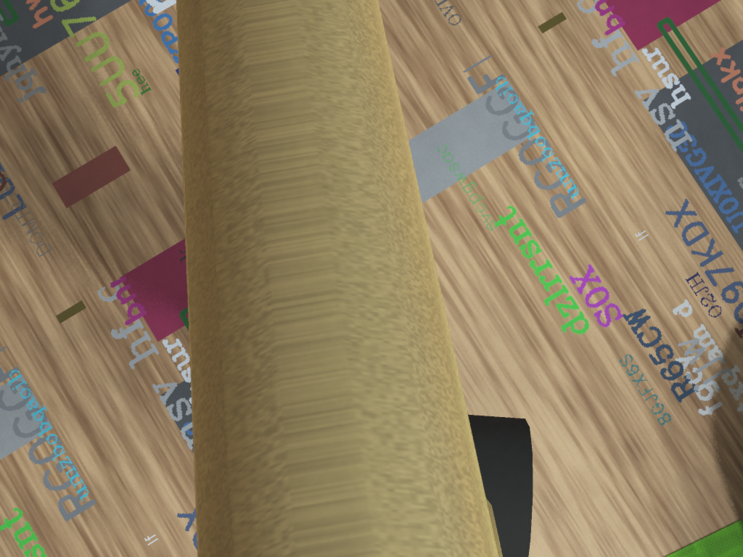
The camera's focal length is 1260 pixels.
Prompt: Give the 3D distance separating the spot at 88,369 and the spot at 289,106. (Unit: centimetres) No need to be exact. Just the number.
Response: 39

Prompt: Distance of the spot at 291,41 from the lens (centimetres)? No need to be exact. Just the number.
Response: 26

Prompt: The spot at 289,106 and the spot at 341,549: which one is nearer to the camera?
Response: spot at 341,549

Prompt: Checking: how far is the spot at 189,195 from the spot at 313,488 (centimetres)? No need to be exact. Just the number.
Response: 8

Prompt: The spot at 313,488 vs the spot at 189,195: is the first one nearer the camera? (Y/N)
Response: Y.

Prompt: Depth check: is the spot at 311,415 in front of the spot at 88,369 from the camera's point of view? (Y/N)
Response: Y.

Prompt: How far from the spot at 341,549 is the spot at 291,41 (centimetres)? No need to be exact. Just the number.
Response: 12

